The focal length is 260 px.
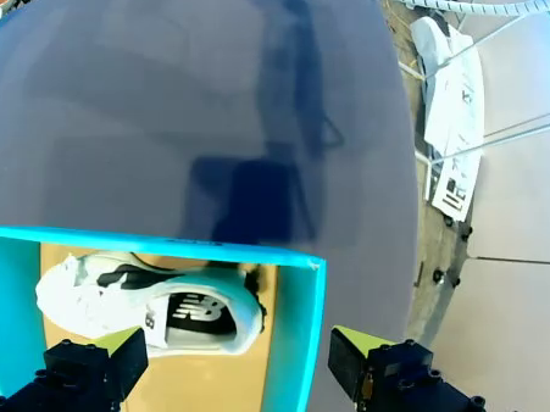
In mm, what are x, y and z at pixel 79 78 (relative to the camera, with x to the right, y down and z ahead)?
(-316, -231, 305)

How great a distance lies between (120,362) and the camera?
0.212 ft

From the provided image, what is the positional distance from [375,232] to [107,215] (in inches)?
15.10

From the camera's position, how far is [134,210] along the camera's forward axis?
304mm

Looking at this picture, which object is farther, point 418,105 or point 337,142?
point 418,105

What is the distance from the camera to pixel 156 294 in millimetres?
207

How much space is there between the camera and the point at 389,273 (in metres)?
0.368

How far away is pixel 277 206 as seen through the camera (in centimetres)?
34.3

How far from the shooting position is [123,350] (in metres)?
0.071

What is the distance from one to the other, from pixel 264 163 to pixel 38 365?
0.468 meters

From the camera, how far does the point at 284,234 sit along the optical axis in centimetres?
34.0

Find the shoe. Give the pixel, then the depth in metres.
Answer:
[145,306], 0.202 metres

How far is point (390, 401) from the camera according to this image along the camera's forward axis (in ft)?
0.177

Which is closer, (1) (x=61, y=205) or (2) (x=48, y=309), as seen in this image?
(2) (x=48, y=309)

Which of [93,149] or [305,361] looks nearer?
[305,361]

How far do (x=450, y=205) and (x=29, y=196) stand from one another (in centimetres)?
173.4

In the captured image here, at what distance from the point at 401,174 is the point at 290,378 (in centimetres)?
34.4

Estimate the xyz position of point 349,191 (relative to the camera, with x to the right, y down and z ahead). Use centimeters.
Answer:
(10.9, -2.2, 36.7)
